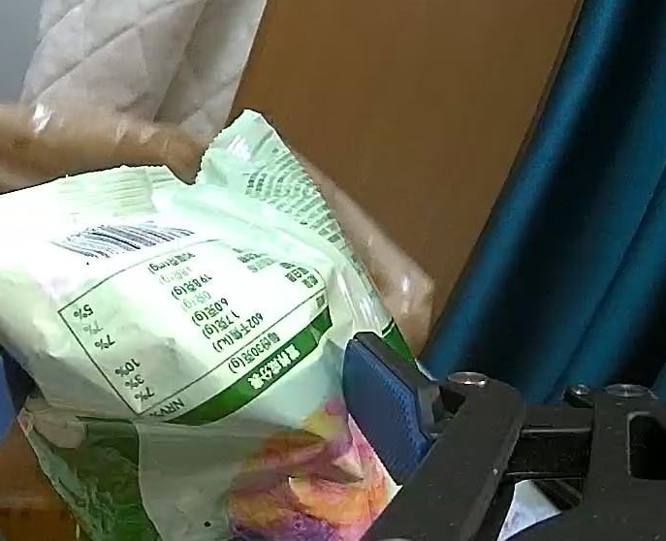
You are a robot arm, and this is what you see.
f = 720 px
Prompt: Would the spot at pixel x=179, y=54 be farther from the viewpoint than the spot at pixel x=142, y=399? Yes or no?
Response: yes

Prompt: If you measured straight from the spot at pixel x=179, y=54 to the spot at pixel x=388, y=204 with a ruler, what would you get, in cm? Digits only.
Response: 30.4

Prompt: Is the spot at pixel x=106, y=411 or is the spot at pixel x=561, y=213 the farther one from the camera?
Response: spot at pixel x=561, y=213

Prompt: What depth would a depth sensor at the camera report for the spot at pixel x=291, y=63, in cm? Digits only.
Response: 69.3

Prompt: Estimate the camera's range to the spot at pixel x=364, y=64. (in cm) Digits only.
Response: 69.1

